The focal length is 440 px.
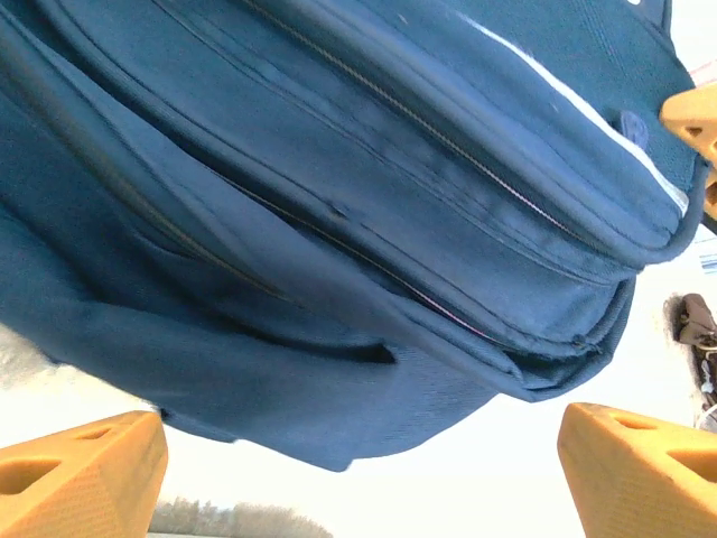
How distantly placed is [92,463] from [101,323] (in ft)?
0.171

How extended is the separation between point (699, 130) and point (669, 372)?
0.963 feet

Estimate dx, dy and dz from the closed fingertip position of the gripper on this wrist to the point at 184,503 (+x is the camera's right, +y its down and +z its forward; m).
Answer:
(-0.059, 0.048, 0.056)

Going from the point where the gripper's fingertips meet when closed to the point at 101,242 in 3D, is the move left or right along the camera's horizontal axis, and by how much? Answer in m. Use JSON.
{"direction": "left", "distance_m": 0.068}

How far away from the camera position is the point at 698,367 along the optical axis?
42.9 cm

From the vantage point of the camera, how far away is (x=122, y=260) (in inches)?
4.58

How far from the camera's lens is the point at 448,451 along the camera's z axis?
0.730 ft

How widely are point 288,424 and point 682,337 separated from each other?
16.93 inches

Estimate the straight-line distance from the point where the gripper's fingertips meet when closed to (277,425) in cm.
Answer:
4.5

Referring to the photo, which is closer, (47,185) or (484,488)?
(47,185)

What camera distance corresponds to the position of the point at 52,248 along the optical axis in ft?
0.373

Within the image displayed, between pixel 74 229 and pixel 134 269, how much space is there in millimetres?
18

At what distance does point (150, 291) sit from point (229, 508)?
0.296 feet

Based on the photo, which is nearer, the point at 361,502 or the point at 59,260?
the point at 59,260

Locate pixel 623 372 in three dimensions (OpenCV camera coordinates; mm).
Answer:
(213, 84, 342)

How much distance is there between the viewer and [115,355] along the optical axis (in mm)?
116

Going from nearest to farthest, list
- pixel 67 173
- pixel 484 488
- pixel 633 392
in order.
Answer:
pixel 67 173, pixel 484 488, pixel 633 392

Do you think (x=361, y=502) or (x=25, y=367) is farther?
(x=361, y=502)

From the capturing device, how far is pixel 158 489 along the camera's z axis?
3.68 inches

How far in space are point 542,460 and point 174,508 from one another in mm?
215

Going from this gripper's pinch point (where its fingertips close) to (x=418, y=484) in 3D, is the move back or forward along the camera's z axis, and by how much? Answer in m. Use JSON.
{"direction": "forward", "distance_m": 0.114}

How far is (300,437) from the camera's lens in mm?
135

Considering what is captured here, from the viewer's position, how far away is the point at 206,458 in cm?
15.6

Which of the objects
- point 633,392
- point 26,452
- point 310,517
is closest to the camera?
point 26,452

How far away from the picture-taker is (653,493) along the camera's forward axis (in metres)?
0.065

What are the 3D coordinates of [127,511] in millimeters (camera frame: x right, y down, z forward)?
(-42, 46, 81)

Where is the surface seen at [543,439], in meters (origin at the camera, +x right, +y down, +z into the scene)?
(0.118, 0.108, 0.269)
